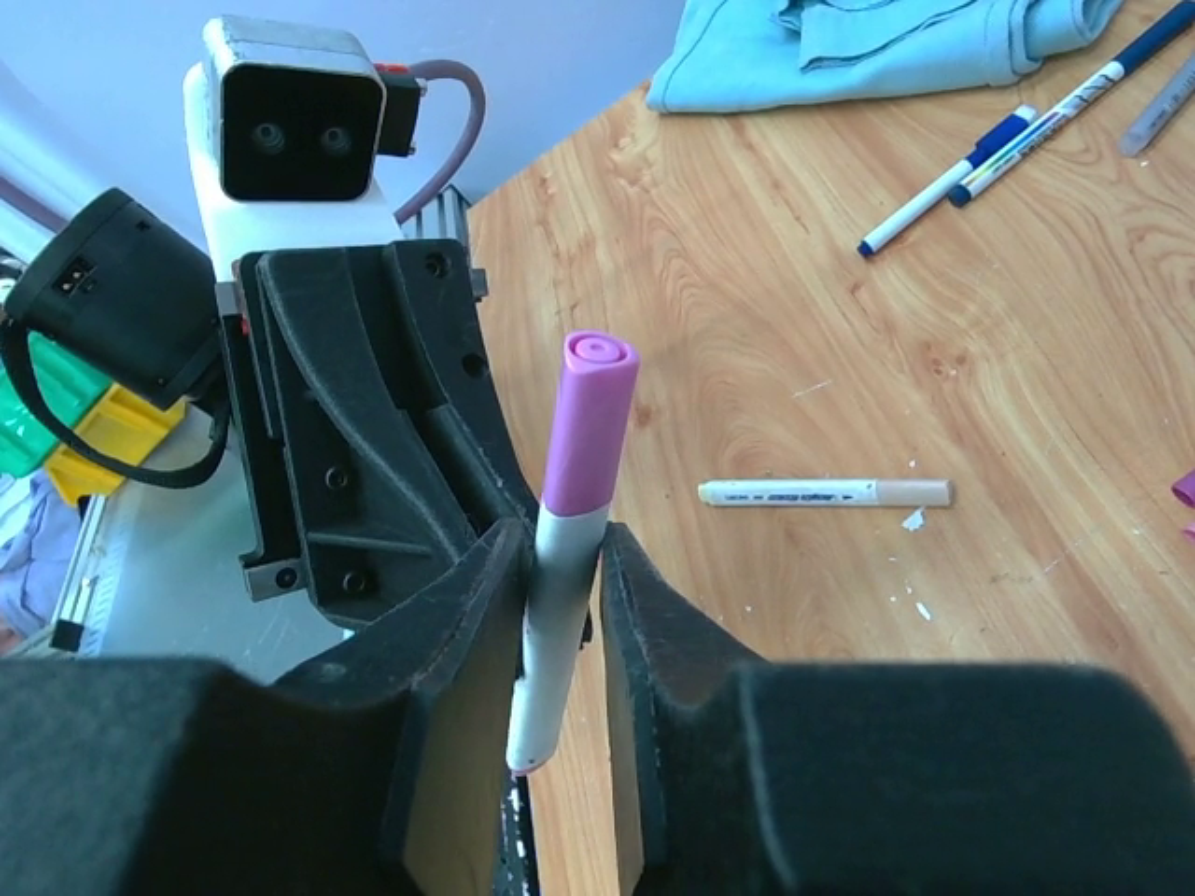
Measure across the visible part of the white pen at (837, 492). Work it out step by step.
True span ≈ 12.4 cm
Edge pixels: (699, 492), (953, 492)
Span in pixels = 953 − 699 = 254 px
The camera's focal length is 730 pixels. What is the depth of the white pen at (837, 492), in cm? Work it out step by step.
Depth = focal length × true span / span in pixels = 730 × 12.4 / 254 = 35.6 cm
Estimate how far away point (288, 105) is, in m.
0.19
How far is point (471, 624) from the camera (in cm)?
9.6
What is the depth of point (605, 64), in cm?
66.1
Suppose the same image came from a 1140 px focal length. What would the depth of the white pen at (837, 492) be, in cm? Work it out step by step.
Depth = focal length × true span / span in pixels = 1140 × 12.4 / 254 = 55.7 cm
